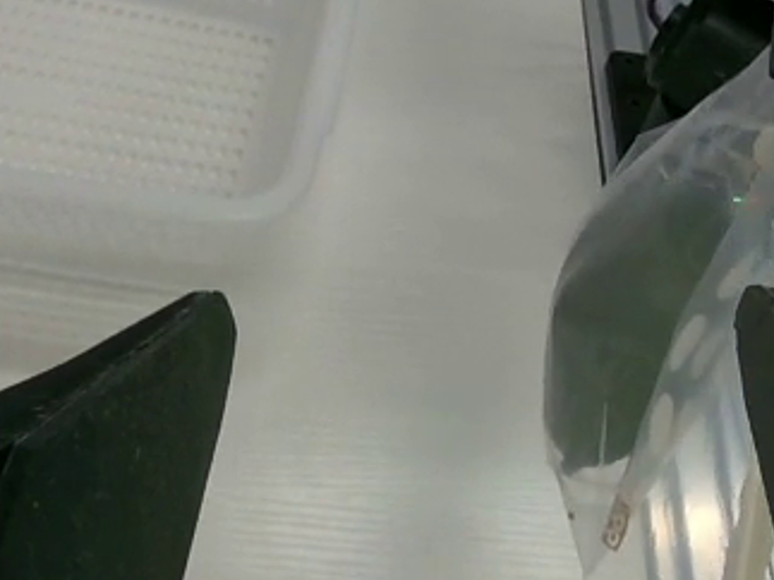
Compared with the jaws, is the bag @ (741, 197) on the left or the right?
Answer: right
